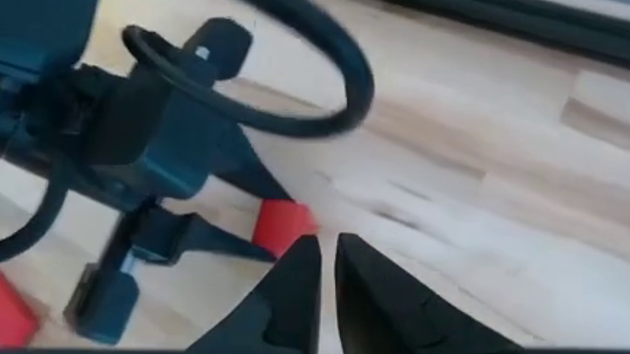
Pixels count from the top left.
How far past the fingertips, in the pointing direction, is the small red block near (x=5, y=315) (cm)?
19.6 cm
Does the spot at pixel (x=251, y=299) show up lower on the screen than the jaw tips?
yes
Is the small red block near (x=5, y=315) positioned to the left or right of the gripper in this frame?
left
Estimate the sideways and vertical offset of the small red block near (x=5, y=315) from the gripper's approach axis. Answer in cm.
left: 21.9 cm / down: 16.7 cm
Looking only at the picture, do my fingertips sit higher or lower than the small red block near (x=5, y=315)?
higher
